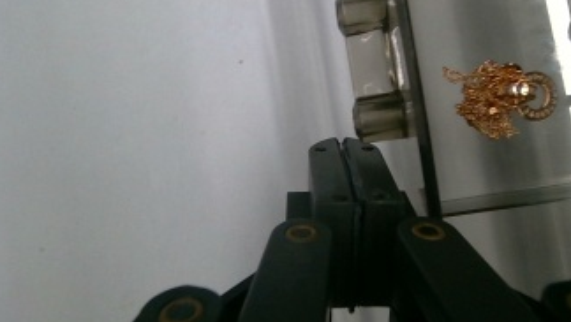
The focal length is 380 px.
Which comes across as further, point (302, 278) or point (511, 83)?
point (511, 83)

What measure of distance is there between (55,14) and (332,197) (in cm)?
11.9

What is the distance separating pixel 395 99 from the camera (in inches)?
3.16

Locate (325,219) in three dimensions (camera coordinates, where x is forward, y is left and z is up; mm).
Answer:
(78, -8, -12)

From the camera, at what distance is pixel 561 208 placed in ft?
0.403

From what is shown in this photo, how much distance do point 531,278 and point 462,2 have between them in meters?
0.096

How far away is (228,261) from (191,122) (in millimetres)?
48

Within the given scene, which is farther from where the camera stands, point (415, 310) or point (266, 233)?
point (266, 233)

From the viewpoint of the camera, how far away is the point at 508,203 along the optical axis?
0.407 ft

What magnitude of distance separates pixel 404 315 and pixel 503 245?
0.072m

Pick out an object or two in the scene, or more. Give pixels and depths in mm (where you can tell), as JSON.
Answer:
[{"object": "clear handle", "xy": [370, 64]}, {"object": "drawer", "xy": [517, 11], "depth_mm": 123}, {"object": "gold necklace", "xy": [499, 95]}]

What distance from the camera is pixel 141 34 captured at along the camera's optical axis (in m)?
0.131

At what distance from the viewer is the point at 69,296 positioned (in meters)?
0.134

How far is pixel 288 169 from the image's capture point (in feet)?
0.421

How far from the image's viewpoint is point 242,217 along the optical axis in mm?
129

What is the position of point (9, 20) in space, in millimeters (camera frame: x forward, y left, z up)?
(134, 95, 49)

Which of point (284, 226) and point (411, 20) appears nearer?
point (284, 226)

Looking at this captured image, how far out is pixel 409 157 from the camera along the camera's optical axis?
12.4 cm
